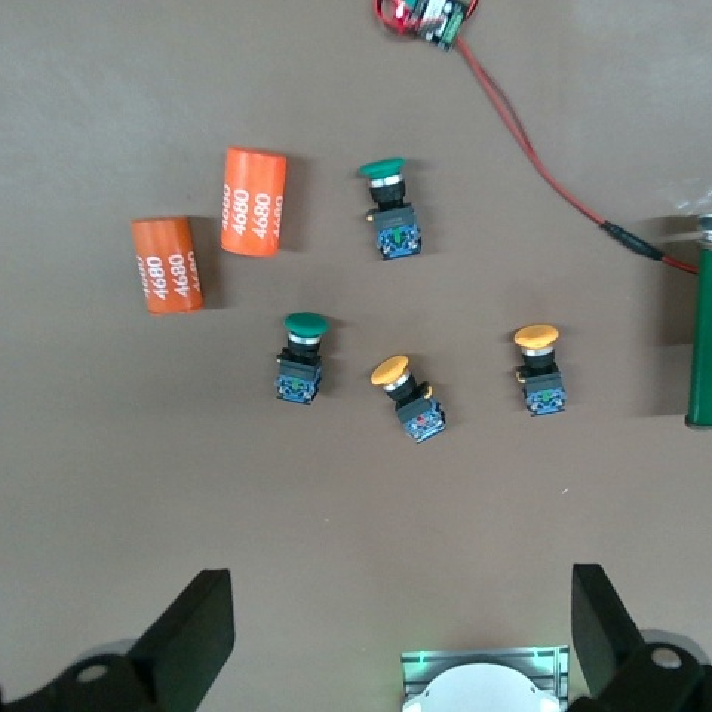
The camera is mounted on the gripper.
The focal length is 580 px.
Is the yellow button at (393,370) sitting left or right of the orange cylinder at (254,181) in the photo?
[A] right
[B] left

[A] right

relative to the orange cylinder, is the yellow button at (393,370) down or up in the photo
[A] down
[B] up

[A] down

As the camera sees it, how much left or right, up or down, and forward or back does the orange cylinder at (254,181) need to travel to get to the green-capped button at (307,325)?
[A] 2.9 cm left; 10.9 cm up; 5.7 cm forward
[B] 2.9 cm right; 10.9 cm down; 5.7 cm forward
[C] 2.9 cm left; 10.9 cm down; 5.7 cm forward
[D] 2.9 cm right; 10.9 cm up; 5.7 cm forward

[B] 2.9 cm right; 10.9 cm down; 5.7 cm forward

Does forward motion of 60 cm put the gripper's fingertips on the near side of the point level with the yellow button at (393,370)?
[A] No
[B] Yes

[A] No

